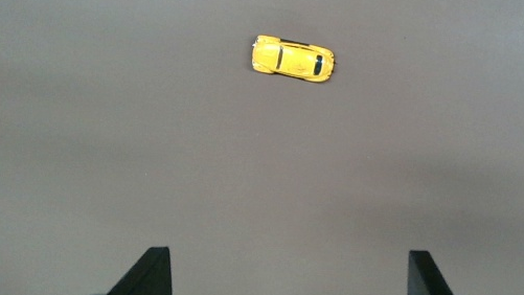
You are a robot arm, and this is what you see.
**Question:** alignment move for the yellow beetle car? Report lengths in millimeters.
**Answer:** 40 mm left and 90 mm up

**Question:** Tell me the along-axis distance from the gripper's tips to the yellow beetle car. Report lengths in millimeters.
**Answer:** 361 mm

